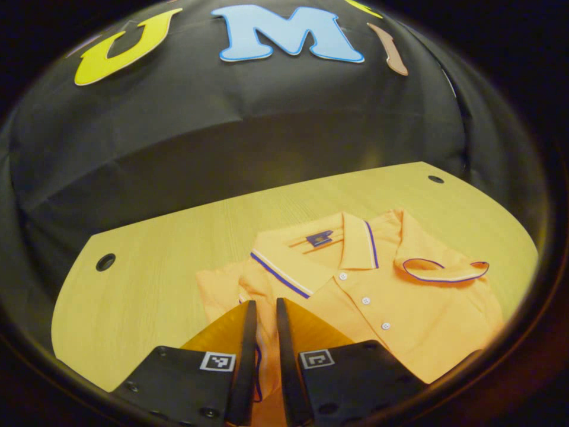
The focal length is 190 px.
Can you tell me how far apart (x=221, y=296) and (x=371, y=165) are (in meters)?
0.509

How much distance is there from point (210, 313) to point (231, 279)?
0.169 feet

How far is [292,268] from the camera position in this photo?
0.720 feet

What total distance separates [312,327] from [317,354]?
0.114ft

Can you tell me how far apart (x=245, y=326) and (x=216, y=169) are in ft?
1.286

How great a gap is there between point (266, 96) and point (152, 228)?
1.398 ft

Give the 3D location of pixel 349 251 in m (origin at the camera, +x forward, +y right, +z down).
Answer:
(0.229, 0.085, 0.054)

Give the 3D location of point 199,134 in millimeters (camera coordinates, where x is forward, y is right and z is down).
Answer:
(358, -183, -203)

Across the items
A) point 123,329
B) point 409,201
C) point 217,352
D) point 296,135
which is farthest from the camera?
point 296,135

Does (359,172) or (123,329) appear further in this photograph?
(359,172)

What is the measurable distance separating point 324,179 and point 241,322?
1.331ft

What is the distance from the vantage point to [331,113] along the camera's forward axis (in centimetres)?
37.8

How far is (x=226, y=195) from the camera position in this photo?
44.6 centimetres

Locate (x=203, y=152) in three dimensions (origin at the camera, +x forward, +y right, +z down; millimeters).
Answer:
(378, -179, -159)

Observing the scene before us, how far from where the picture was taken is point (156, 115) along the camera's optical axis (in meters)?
0.305

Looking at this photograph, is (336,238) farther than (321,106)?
No

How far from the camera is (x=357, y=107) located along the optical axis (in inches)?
14.53

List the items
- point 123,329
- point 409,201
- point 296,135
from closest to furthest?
point 123,329 < point 409,201 < point 296,135

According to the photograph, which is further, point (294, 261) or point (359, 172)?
point (359, 172)

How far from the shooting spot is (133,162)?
331 mm

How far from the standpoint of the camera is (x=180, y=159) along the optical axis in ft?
1.212

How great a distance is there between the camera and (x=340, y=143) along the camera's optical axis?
0.426 meters

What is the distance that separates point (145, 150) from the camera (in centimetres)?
33.1
